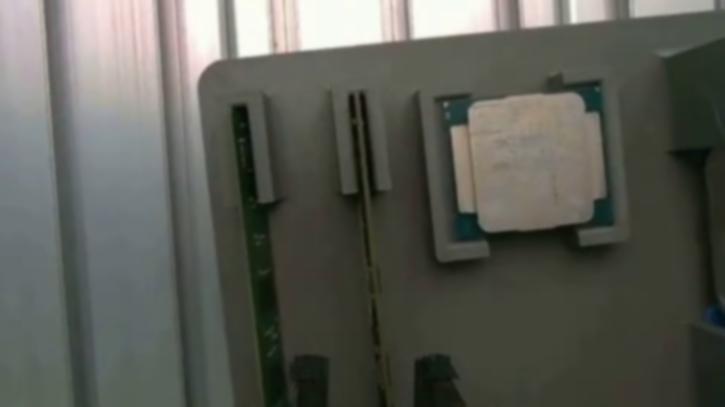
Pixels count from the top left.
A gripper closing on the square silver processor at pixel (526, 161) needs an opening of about 4.4 cm.
